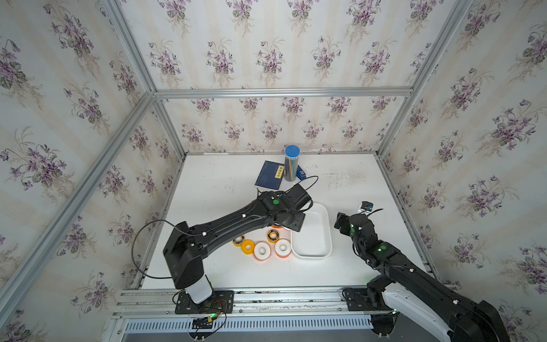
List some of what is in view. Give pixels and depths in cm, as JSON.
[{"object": "orange tape roll", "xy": [262, 250], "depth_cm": 86.4}, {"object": "orange tape roll", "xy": [282, 246], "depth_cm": 87.5}, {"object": "plain yellow tape roll", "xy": [248, 246], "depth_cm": 87.8}, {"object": "aluminium mounting rail", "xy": [302, 302], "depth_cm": 76.0}, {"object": "yellow black tape roll", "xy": [273, 236], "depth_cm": 90.4}]
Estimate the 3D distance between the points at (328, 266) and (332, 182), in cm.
43.1
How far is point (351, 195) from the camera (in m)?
1.08
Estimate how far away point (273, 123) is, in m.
1.13
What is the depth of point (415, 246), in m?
0.90
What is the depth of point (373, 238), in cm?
64.3
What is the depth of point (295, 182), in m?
1.11
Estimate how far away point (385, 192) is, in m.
1.08
